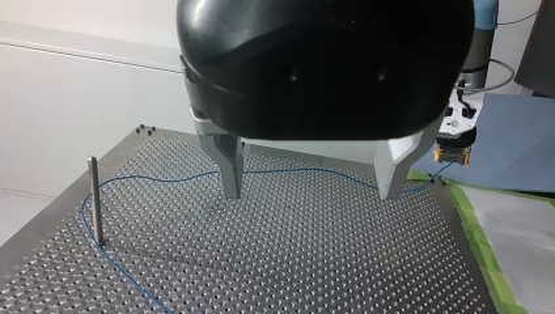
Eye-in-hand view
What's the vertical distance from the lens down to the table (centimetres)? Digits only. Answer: 46.3
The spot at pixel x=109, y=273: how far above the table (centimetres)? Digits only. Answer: 0.0
